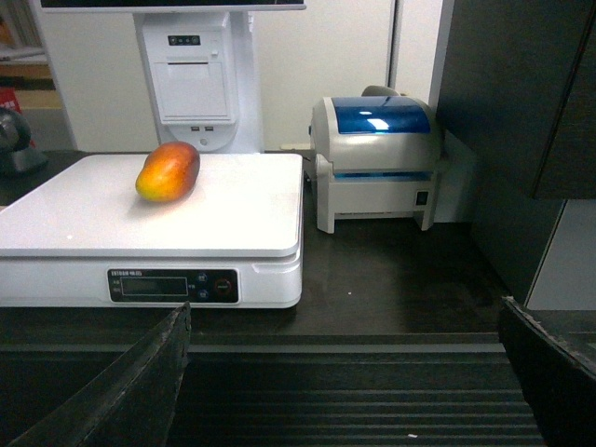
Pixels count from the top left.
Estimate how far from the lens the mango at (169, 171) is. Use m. Depth: 0.429 m.
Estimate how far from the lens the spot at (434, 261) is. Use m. Depth: 0.499 m.
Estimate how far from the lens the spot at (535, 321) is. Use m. Depth: 0.088 m.
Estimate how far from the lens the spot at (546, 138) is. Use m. Depth: 0.272 m.
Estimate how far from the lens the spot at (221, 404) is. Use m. Depth: 0.427 m.
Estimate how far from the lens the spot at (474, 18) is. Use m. Depth: 0.388 m.
